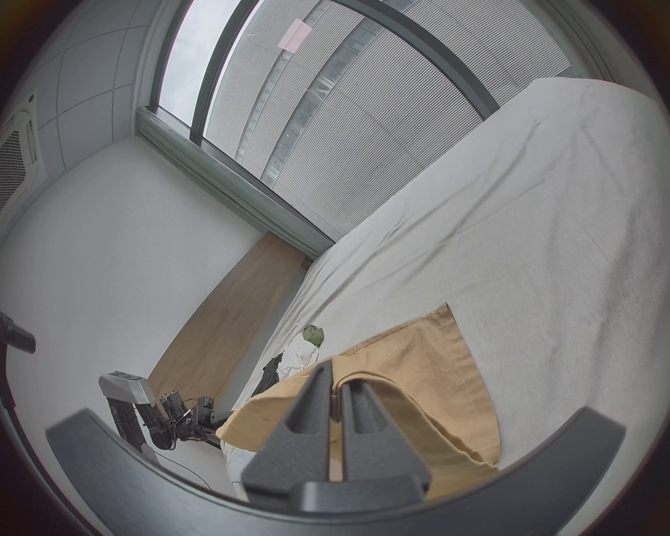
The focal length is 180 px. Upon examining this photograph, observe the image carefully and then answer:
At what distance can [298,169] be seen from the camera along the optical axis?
3.825 feet

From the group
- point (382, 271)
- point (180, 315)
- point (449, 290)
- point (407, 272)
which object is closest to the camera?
point (449, 290)

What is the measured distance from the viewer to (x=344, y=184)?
3.738 feet

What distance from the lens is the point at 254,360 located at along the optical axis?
964 millimetres

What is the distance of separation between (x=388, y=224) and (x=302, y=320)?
1.872 feet

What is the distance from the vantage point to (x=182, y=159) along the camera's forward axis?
42.82 inches

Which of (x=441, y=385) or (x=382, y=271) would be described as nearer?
(x=441, y=385)

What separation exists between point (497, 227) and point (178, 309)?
1413mm

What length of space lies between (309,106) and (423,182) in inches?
32.78

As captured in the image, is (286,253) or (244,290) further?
(286,253)

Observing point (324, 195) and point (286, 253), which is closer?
point (324, 195)

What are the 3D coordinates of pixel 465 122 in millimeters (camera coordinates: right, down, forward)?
(698, -785, 660)

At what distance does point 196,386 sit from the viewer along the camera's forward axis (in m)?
0.718

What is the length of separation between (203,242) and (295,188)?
30.78 inches

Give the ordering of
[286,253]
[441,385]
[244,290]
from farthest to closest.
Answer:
1. [286,253]
2. [244,290]
3. [441,385]

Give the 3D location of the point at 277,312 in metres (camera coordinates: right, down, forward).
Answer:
(-0.387, 0.293, 1.184)

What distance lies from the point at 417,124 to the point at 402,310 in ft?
3.331

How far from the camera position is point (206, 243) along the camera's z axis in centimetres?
114.7

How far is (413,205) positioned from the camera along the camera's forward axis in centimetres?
63.9

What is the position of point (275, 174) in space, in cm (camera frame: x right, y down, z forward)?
(-44.6, -71.8, 123.8)

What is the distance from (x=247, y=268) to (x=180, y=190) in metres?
0.926

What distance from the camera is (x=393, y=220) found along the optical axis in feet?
2.329

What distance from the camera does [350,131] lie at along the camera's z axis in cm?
90.4
